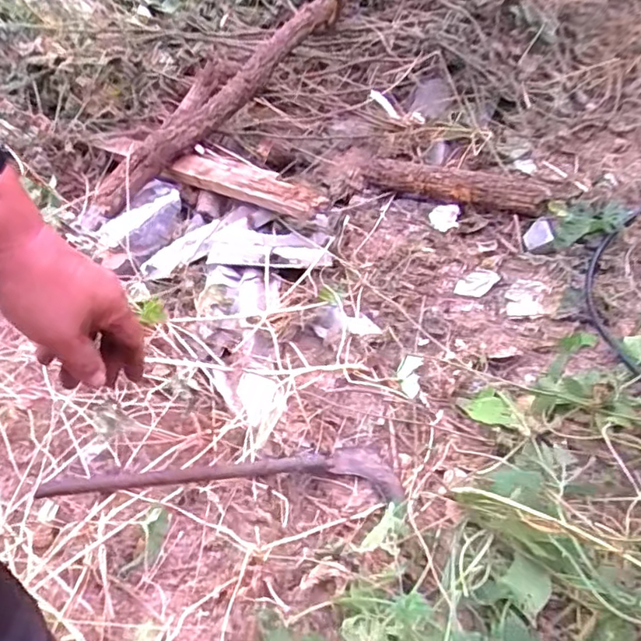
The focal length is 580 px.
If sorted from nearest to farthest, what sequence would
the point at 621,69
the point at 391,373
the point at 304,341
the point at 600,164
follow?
the point at 391,373 < the point at 304,341 < the point at 600,164 < the point at 621,69

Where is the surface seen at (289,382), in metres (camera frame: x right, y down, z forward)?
(-0.053, 0.106, 0.997)

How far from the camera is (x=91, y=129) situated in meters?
1.55

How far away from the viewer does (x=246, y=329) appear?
1113 millimetres

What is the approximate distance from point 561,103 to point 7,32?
1.53 meters

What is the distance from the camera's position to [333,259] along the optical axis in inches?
47.06

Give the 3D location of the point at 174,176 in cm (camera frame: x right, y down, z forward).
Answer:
(-36.5, -36.1, 144.9)

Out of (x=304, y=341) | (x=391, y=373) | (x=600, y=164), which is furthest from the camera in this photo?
(x=600, y=164)

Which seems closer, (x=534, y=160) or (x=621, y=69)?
(x=534, y=160)

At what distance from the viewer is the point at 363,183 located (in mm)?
1397

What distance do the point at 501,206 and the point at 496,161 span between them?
0.692ft

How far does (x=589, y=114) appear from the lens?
1366 millimetres

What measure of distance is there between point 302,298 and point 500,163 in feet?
1.97

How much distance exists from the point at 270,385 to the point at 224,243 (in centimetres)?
39.6

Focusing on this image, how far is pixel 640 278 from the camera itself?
103.4 centimetres

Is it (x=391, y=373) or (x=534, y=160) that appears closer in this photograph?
(x=391, y=373)

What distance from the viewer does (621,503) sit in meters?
0.75

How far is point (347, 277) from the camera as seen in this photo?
3.819 ft

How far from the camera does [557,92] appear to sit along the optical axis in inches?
56.23

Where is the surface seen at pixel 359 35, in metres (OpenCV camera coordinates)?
(0.110, -0.812, 1.650)

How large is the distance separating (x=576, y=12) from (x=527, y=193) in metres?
0.79

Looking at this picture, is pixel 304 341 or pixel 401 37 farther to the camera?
pixel 401 37

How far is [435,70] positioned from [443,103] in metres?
0.09
